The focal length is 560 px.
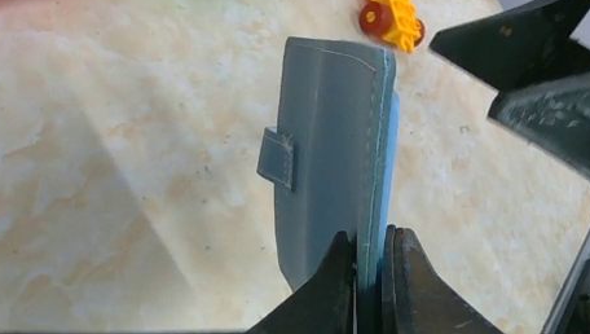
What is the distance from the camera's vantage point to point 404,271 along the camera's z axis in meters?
0.111

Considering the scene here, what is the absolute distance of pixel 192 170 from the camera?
0.316m

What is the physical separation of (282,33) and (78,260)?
21.9 cm

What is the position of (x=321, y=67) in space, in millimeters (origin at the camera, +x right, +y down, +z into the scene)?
(7, -26, 148)

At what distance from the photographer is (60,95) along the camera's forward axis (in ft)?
0.933

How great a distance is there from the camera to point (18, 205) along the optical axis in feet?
0.834

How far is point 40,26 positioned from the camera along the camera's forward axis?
29.1 cm

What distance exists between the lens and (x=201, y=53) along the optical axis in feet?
1.151

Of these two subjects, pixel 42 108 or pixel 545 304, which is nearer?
pixel 42 108

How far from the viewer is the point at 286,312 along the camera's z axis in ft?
0.299

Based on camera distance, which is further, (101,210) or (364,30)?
(364,30)

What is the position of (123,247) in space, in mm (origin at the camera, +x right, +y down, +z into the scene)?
(-79, 38, 275)

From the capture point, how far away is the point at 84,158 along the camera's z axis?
0.920 ft

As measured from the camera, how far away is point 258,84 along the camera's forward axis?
1.225 feet

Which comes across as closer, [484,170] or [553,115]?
[553,115]

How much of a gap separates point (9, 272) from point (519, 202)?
470 mm

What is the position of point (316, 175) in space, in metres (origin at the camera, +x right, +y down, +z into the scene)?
(0.006, 0.002, 0.152)

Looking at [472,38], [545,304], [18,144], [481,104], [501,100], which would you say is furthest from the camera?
[481,104]

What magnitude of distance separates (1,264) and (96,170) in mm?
59

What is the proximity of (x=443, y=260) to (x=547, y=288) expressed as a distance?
0.174 m

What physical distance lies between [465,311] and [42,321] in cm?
20.4

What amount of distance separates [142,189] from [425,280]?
212 mm

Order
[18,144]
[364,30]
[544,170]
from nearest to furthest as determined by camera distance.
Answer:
[18,144] → [364,30] → [544,170]
